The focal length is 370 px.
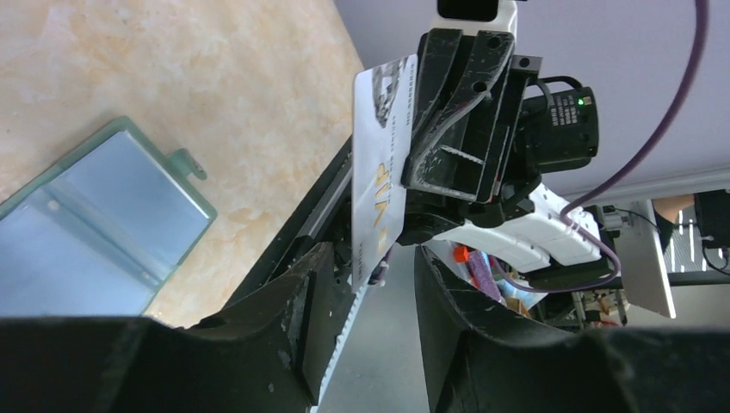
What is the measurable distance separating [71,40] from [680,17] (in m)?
0.689

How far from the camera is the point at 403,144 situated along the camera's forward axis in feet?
0.517

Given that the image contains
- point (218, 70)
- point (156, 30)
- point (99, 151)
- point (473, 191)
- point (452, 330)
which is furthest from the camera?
point (218, 70)

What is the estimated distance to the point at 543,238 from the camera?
449 mm

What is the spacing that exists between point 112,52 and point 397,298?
0.467m

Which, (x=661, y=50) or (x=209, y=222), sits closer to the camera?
(x=209, y=222)

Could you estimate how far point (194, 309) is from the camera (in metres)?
0.295

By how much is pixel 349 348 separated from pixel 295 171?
22.5 cm

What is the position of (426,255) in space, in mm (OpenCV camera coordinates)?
(19, 17, 128)

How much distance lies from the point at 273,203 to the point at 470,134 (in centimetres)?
23.6

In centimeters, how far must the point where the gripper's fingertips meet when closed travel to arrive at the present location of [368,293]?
38.2

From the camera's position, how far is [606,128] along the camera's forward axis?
0.635m

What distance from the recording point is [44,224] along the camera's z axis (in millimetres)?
216

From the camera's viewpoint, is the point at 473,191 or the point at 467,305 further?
the point at 473,191

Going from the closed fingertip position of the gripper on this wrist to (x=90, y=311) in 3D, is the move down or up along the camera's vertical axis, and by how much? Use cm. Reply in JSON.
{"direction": "down", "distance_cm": 4.6}

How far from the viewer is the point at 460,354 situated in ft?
0.217

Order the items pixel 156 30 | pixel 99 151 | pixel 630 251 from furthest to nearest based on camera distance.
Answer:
1. pixel 630 251
2. pixel 156 30
3. pixel 99 151

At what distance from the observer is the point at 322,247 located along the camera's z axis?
137mm

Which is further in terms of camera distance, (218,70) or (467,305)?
(218,70)

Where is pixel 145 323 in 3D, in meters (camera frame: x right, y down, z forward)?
(-0.021, 0.011, 0.034)

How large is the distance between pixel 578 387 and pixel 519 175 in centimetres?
30.9

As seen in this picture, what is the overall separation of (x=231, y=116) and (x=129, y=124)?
0.337 feet

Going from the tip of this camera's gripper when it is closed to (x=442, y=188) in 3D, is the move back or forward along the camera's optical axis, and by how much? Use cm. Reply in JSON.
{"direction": "forward", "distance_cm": 4.6}

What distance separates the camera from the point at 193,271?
0.301m

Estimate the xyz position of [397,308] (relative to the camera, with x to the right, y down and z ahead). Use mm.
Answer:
(41, 158, 579)

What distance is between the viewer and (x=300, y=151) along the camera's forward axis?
1.449 feet

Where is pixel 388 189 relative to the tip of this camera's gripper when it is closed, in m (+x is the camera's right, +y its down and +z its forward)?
(0.007, -0.026, 0.005)
